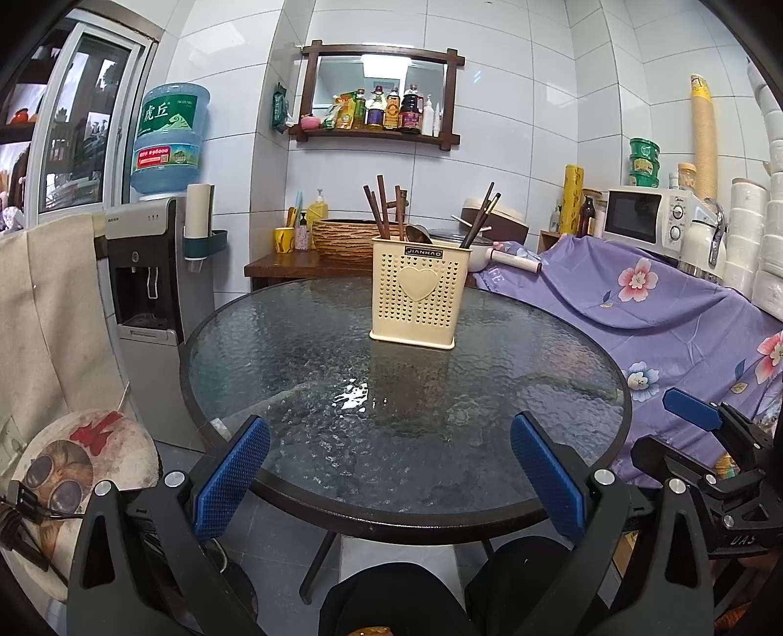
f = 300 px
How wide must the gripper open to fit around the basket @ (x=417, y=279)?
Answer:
13.1 centimetres.
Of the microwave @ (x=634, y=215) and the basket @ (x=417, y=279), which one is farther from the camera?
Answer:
The microwave.
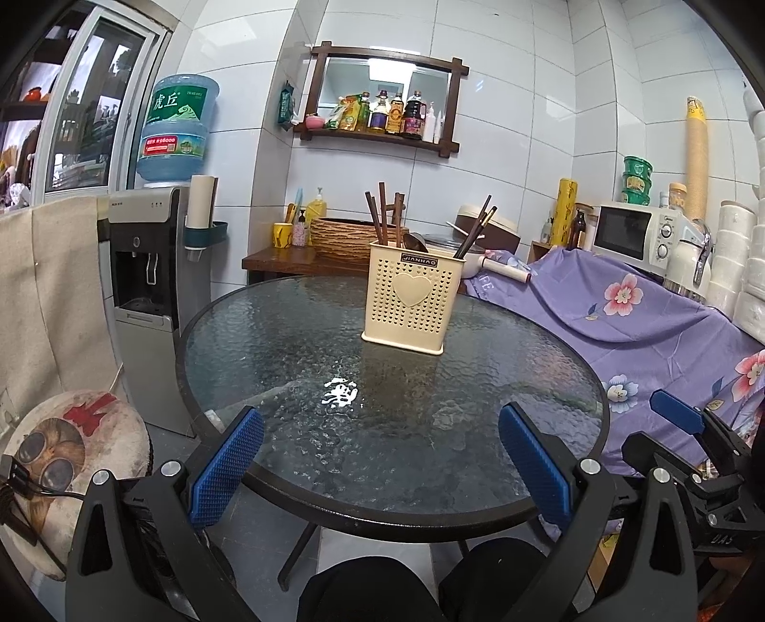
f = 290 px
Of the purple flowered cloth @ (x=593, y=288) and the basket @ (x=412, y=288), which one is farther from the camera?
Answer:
The purple flowered cloth.
